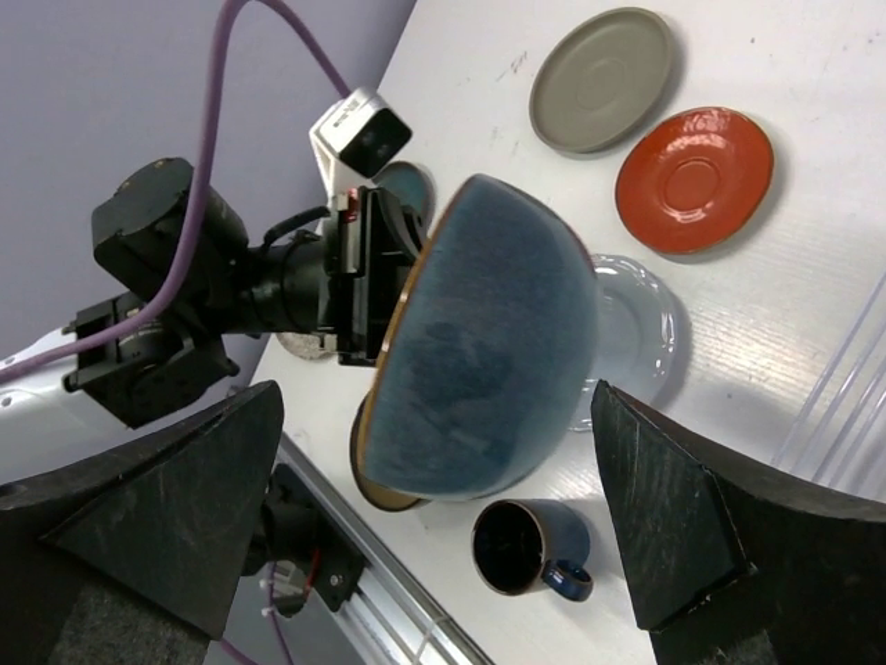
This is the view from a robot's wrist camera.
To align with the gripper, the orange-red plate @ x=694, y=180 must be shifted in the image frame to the left.
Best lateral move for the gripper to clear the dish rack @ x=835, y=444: left.
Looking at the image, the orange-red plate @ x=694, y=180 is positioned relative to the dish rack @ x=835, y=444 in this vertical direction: up.
